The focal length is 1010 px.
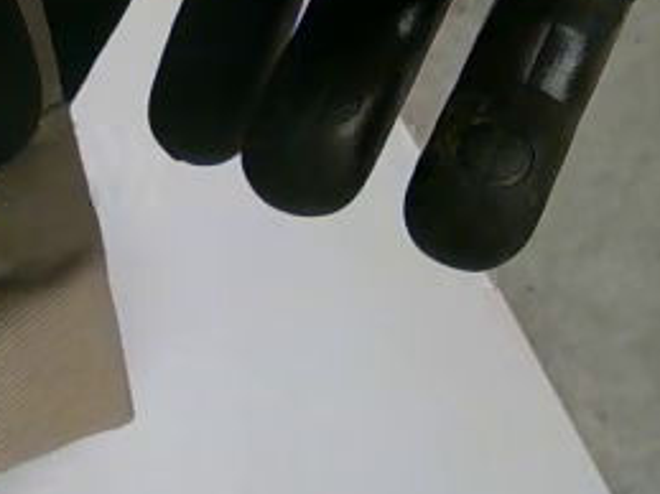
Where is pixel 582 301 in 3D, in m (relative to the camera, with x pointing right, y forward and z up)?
(0.158, 0.677, -0.035)

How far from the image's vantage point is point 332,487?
0.376 meters

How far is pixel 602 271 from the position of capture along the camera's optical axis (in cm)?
66.8

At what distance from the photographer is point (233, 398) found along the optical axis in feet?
1.120

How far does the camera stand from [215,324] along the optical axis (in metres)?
0.352

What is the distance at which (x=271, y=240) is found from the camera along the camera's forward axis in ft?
1.383

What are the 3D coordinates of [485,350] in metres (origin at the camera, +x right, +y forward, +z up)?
(0.087, 0.605, -0.060)

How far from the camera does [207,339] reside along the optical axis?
0.345 metres

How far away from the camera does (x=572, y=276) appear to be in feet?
2.212

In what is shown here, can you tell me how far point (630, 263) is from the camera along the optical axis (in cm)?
66.1

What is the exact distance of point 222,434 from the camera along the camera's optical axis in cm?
32.7
